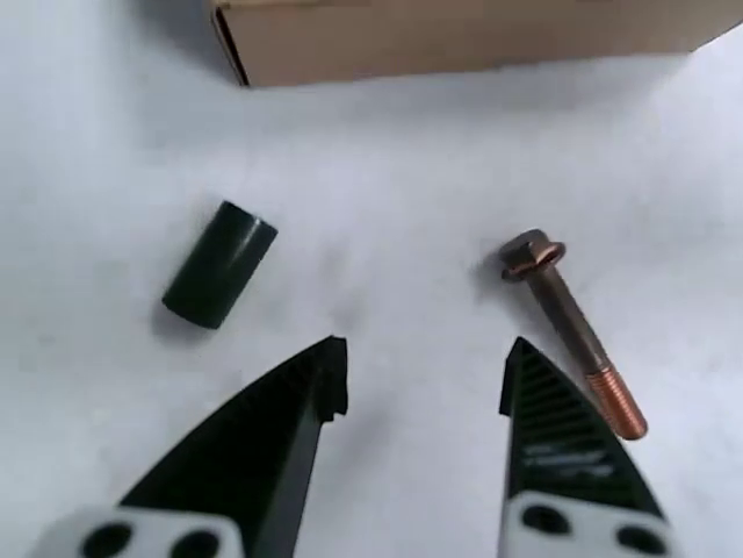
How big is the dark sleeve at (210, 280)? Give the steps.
Physical span ≈ 3.5 cm
Edge pixels: (186, 319), (252, 214)
Span in pixels = √((252 - 186)² + (319 - 214)²) = 124 px
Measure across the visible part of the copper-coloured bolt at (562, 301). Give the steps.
Physical span ≈ 7.1 cm
Edge pixels: (516, 237), (643, 414)
Span in pixels = √((643 - 516)² + (414 - 237)²) = 218 px
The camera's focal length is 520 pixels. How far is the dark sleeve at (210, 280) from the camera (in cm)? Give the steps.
Depth = focal length · physical span / span in pixels = 520 · 3.5 / 124 = 14.7 cm
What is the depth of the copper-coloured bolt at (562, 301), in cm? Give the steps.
Depth = focal length · physical span / span in pixels = 520 · 7.1 / 218 = 16.9 cm
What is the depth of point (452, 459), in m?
0.169
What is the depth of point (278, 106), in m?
0.172
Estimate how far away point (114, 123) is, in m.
0.167
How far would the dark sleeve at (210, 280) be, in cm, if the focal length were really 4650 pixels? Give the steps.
Depth = focal length · physical span / span in pixels = 4650 · 3.5 / 124 = 131.2 cm
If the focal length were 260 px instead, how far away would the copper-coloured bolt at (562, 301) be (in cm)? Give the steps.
Depth = focal length · physical span / span in pixels = 260 · 7.1 / 218 = 8.5 cm
